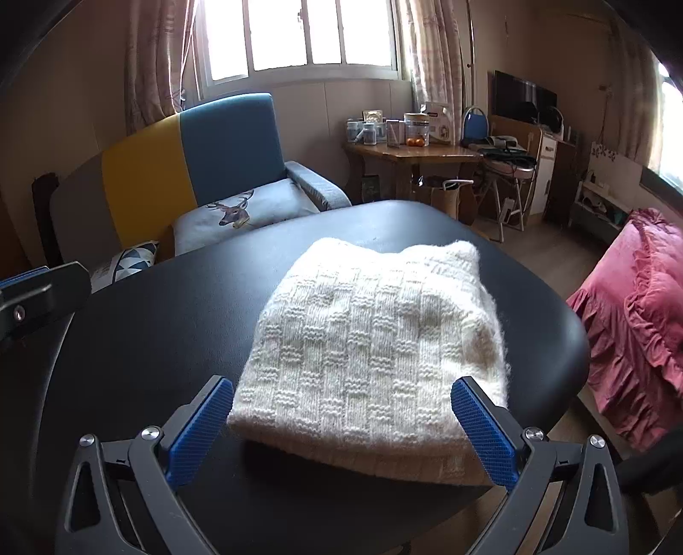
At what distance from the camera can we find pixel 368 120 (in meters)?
1.167

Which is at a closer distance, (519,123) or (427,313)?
(427,313)

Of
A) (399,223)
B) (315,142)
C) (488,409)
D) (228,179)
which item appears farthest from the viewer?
(315,142)

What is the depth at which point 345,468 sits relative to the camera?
0.203 m

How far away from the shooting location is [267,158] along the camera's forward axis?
3.056ft

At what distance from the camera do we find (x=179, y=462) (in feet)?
0.199

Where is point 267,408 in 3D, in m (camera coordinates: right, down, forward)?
(-0.057, 0.090, 0.191)

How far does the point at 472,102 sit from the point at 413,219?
1.547 meters

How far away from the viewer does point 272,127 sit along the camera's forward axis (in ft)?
2.914

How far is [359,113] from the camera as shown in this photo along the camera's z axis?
1198 millimetres

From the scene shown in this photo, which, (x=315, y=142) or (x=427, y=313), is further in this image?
(x=315, y=142)

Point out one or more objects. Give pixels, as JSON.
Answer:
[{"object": "pink bed", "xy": [640, 324]}]

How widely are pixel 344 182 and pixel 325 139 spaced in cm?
27.3

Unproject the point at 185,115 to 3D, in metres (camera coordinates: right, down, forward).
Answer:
(-0.605, -0.707, 0.712)

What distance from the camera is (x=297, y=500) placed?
18.3 centimetres

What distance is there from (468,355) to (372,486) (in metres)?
0.145

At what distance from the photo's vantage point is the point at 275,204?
2.736 ft

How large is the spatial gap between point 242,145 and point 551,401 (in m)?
1.158
